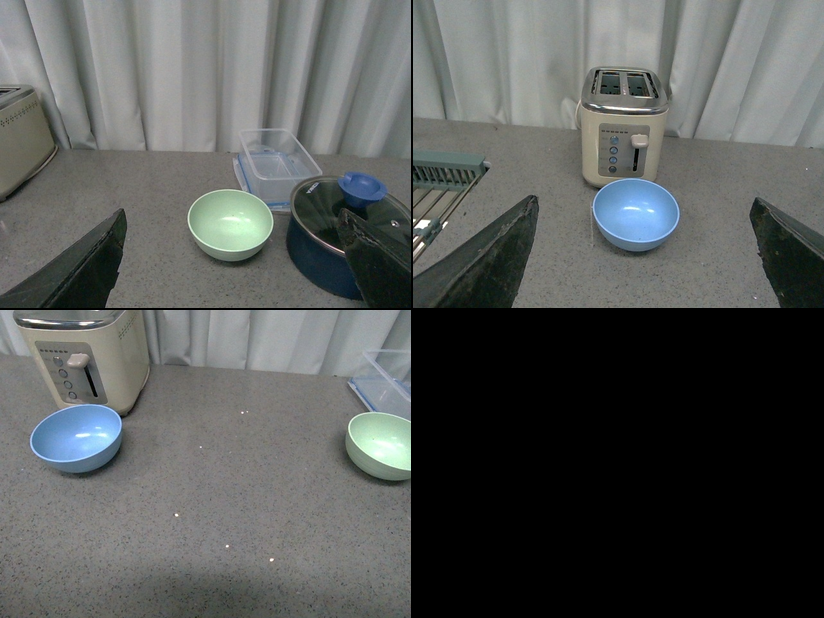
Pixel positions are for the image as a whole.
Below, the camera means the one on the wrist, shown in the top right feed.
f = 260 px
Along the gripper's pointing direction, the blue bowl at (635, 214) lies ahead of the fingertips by 10.4 inches.
